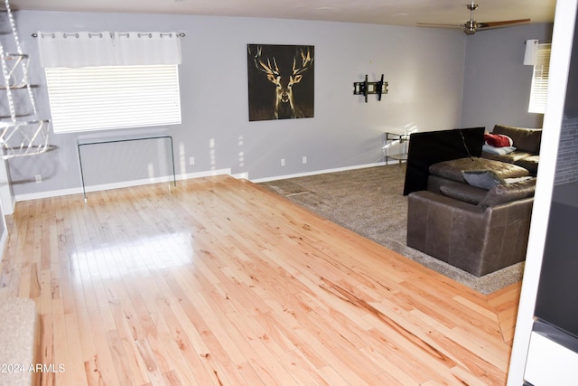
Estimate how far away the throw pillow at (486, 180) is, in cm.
385.7
